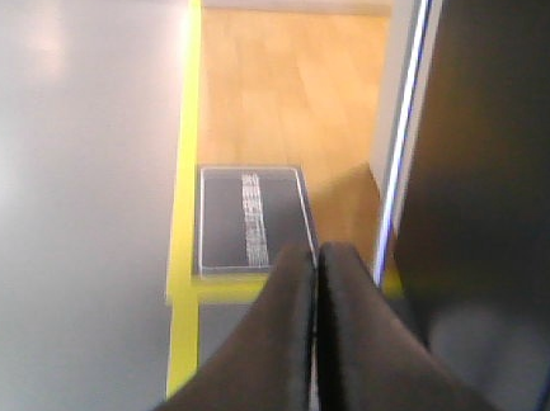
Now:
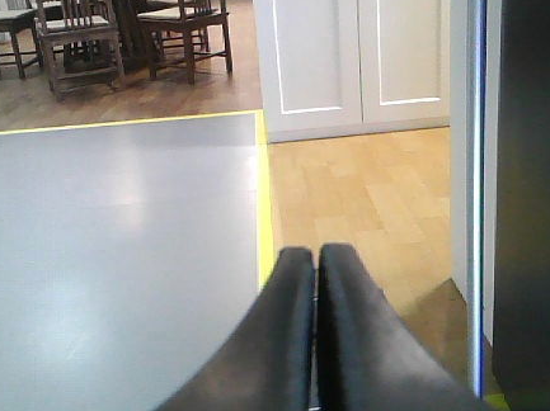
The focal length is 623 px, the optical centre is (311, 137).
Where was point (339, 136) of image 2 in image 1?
[277, 9]
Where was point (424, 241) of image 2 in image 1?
[348, 126]
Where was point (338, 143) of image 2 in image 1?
[275, 17]
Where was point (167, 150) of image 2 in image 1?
out of view
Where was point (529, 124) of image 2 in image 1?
[471, 25]
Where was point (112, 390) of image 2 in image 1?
[18, 235]
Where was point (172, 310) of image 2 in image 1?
[86, 164]
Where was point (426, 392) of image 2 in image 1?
on the gripper
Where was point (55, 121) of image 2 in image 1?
out of view
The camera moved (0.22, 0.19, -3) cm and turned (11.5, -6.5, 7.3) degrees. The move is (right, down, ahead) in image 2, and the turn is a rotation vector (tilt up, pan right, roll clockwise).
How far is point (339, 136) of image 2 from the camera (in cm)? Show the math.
Same point in image 1: (277, 9)
Lens distortion: small
With the camera's turn undone = (277, 9) rotated by (-11.5, 6.5, -7.3) degrees = (340, 136)
Parallax in x = 340 - 339 = 1 px, too small to triangulate
Estimated depth ≈ 256.3 cm
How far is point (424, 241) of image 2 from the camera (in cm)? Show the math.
Same point in image 1: (348, 126)
Lens distortion: small
With the camera's turn undone = (348, 126) rotated by (-11.5, 6.5, -7.3) degrees = (427, 243)
Parallax in x = 427 - 424 = 3 px, too small to triangulate
Estimated depth ≈ 176.2 cm
